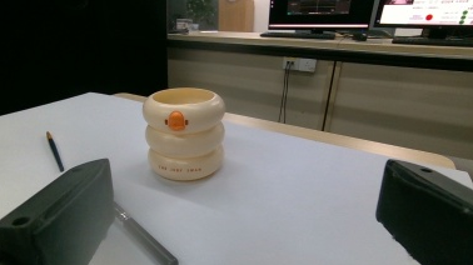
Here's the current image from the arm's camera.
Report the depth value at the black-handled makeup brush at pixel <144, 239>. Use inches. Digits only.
9.6
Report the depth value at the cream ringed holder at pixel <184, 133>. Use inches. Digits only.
12.1
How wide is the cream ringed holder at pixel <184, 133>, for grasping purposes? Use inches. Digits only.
3.8
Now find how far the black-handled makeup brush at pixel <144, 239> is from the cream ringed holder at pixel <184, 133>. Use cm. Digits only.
12.2
